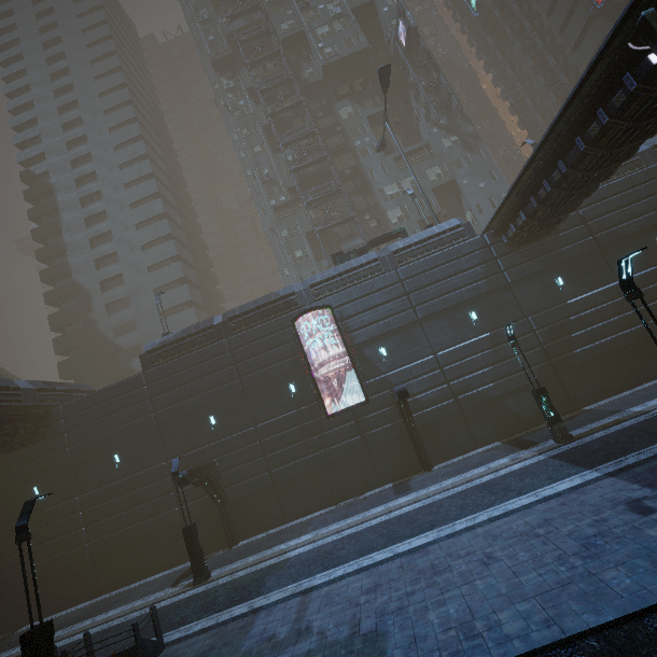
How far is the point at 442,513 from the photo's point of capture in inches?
494

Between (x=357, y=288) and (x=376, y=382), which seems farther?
(x=357, y=288)

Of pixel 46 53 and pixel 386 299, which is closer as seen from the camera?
pixel 386 299

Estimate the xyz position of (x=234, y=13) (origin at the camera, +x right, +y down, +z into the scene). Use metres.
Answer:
(-11.82, -39.64, 44.30)

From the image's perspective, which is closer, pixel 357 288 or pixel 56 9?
pixel 357 288

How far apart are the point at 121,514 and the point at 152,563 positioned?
11.5 ft

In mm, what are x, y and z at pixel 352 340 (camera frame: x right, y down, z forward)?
(1551, 799, 21745)

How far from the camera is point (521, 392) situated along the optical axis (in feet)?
65.8

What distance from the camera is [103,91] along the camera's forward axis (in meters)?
47.5

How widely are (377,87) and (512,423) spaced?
41883 mm

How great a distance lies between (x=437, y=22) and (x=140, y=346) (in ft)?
286

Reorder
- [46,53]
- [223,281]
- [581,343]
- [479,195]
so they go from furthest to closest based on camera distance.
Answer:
1. [223,281]
2. [46,53]
3. [479,195]
4. [581,343]

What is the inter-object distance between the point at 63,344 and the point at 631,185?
5418cm

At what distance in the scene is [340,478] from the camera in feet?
66.6

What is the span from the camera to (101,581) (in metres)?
20.8

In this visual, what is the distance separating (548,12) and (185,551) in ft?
221

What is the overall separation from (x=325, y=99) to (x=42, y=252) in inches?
1559

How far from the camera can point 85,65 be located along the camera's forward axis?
4886cm

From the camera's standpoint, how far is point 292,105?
40.3 meters

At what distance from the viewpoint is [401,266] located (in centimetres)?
2304

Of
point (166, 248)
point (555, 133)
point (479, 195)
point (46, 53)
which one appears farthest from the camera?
point (46, 53)

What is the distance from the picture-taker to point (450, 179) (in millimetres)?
38704

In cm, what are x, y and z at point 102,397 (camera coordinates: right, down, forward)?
(-1489, 461, 2301)
